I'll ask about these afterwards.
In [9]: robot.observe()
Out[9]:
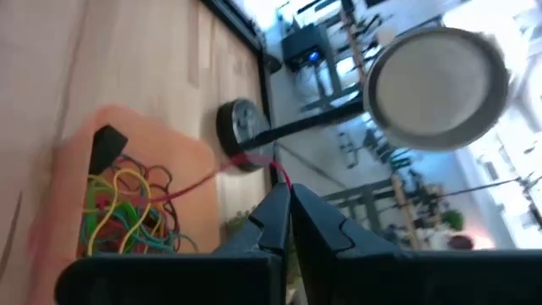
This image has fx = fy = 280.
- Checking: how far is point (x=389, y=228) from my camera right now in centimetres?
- 289.2 centimeters
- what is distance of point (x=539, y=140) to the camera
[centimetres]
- 330.4 centimeters
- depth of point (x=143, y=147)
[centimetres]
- 26.5 centimeters
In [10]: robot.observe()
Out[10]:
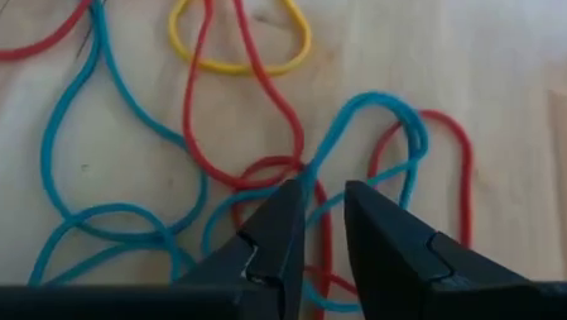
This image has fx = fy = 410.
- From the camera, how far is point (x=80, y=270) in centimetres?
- 10.1 centimeters
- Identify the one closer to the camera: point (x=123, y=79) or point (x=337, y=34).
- Point (x=123, y=79)
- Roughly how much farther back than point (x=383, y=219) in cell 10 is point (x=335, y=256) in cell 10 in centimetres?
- 3.5 centimeters
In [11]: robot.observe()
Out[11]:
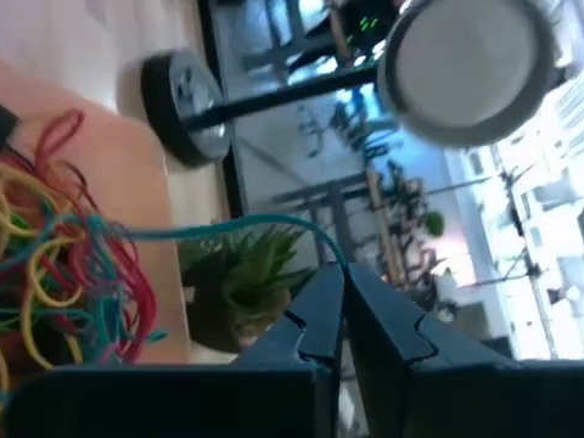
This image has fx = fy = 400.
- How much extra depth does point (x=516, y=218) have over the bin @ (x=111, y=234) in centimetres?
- 358.8 centimeters
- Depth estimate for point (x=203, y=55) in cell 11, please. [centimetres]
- 54.2 centimeters
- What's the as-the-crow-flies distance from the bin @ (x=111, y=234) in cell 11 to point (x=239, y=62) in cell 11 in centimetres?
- 319.5 centimeters
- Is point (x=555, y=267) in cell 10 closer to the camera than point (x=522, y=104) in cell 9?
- Yes
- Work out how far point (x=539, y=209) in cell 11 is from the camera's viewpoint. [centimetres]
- 378.3 centimeters
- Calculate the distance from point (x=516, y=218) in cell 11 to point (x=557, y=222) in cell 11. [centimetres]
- 37.1 centimeters
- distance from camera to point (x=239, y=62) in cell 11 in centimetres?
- 316.0 centimeters
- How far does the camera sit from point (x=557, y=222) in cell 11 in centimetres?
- 369.5 centimeters
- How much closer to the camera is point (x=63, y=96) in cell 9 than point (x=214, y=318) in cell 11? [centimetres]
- 8.3 centimeters
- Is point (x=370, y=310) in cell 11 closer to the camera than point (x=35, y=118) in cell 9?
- Yes
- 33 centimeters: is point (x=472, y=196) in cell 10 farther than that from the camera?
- No
